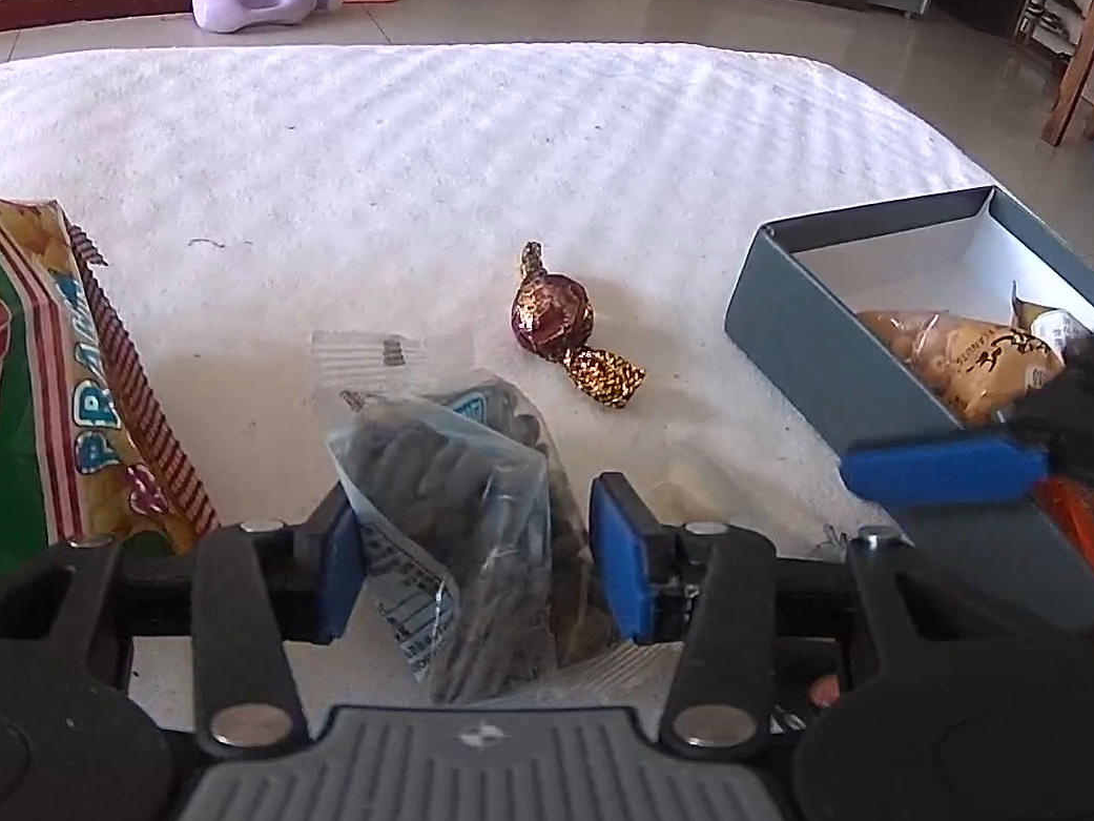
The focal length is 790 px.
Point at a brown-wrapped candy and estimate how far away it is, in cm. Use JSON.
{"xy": [553, 306], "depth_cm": 23.3}
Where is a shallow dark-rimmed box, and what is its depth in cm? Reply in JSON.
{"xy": [956, 253], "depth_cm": 30.7}
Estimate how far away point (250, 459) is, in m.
0.188
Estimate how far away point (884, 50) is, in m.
2.462
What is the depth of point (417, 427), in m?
0.132
